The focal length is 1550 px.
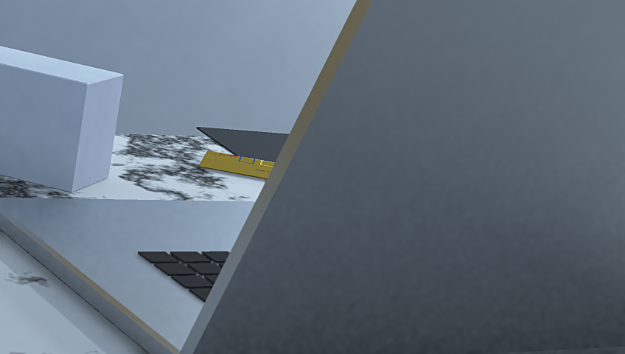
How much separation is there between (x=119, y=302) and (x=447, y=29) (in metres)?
0.228

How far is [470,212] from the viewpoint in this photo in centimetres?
67.3

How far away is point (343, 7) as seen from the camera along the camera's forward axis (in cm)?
160.7

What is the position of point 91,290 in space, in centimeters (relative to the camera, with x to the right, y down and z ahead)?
(-10.6, 5.4, 74.4)

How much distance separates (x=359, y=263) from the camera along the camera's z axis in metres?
0.665

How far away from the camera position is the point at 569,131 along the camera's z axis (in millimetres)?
661

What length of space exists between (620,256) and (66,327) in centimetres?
26.6

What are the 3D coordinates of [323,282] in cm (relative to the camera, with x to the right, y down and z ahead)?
(0.5, 4.5, 66.4)

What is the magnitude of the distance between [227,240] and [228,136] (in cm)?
33.8

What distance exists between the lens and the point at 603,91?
0.651 m

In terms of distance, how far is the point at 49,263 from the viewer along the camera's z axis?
0.785m

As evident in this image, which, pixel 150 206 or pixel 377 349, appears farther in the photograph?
pixel 150 206

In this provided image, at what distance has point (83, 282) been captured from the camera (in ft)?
2.464

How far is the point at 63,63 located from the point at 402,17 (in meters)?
0.459

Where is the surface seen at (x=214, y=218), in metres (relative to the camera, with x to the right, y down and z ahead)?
(-0.057, 0.024, 0.898)

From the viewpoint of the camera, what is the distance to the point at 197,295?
0.751 meters

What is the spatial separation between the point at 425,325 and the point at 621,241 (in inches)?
4.10

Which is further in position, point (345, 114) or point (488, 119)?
point (488, 119)

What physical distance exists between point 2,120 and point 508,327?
14.42 inches

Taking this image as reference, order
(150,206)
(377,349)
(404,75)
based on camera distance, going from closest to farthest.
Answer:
(404,75) → (377,349) → (150,206)

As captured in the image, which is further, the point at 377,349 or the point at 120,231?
the point at 120,231

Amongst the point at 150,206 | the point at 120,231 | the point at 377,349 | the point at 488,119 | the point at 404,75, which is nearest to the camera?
the point at 404,75

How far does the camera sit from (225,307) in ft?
2.125
